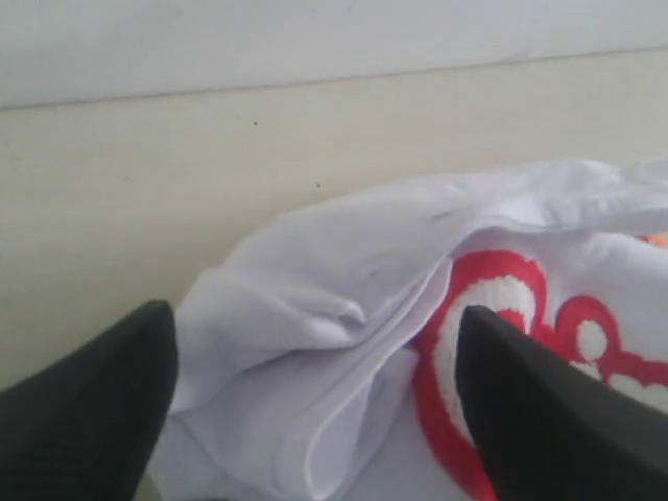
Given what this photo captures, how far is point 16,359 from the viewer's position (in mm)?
173

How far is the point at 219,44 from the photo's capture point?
20.1 centimetres

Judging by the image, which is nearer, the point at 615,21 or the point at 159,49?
the point at 159,49

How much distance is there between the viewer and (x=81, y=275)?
0.189 metres

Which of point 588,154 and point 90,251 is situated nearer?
point 90,251

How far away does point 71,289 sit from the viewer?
186mm

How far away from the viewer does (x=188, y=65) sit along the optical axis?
207 millimetres

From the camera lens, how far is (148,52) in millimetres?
193

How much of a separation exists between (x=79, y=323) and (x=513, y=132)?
23.0cm

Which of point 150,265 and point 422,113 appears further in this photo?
point 422,113

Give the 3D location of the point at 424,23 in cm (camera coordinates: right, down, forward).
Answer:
(4.2, -9.2, 23.3)

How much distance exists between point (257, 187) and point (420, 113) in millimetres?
99

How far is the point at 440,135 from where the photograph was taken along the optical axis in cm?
26.6

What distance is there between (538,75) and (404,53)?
0.100 m

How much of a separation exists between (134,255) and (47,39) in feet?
0.260

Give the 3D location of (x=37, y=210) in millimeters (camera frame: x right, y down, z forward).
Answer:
(-109, -6, 192)

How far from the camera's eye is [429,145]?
0.262 meters

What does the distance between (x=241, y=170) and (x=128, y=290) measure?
0.068 metres

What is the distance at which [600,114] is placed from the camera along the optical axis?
1.020 ft

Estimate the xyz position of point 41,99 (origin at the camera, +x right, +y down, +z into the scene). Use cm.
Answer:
(-11.4, -5.0, 20.4)

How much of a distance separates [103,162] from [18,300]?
0.060m
